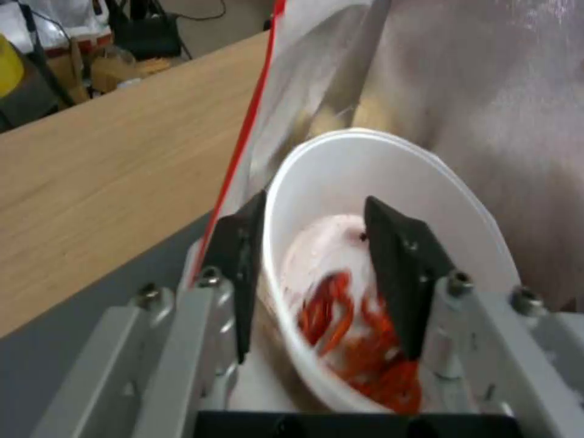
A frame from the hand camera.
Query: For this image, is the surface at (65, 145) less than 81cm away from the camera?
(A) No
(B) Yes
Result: (B) Yes
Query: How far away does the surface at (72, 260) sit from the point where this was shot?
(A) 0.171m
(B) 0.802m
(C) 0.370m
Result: (C) 0.370m
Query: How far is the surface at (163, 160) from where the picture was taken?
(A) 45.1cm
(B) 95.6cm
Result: (A) 45.1cm
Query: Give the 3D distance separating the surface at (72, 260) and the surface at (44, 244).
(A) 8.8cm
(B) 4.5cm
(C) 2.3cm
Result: (B) 4.5cm
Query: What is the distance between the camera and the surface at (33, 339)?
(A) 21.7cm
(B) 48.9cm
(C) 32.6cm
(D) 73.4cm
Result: (C) 32.6cm
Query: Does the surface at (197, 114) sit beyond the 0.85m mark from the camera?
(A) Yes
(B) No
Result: (B) No
